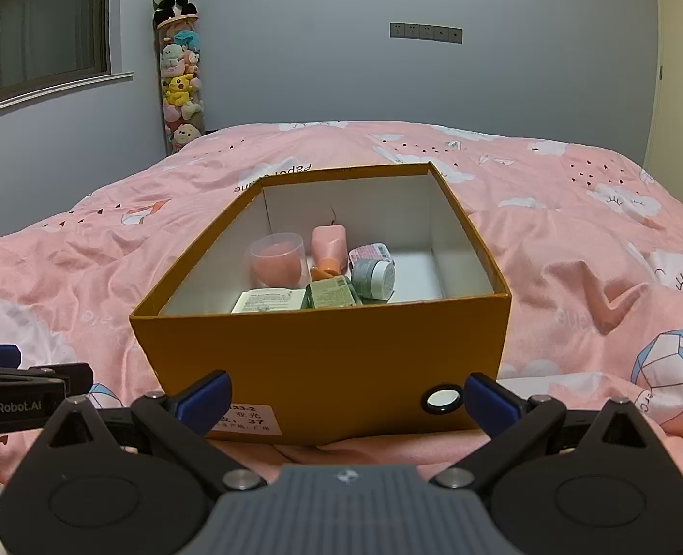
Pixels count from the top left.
In three-dimensional space, how far apart are pixel column 527, row 108 and pixel column 520, row 240? Measure in meters. Just the number.
1.982
Tell me the distance from the camera to pixel column 275, row 98. Measure in meters. Just the number.
1.999
Quick one: pixel column 420, row 498 nearer the lens than pixel column 520, row 240?
Yes
Can you tell how far pixel column 94, row 187 is from the camera? Measure in meters. Just the number.
1.454
Quick one: depth of pixel column 408, row 516? Measure in meters. Just the number.
0.045
camera to pixel column 543, row 368 longer than camera to pixel column 527, row 108?
No
